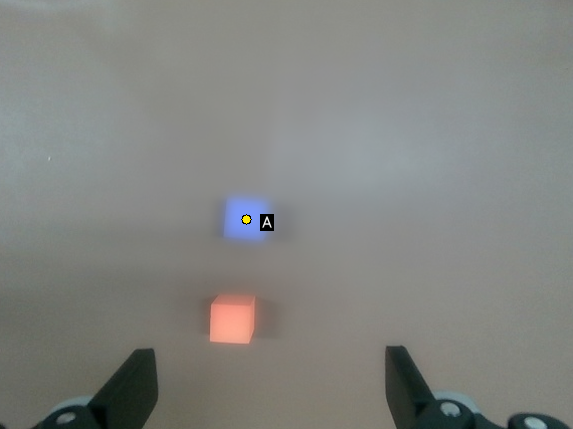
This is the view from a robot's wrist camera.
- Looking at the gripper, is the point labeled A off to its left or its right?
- Left
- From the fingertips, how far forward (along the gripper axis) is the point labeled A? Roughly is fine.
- 432 millimeters
